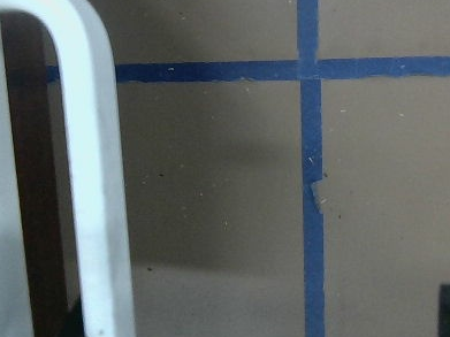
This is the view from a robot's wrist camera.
**How far off are the gripper fingertips from the handle seen at x=73, y=22 in cm? Round it. Say it as you would aloud.**
ten centimetres

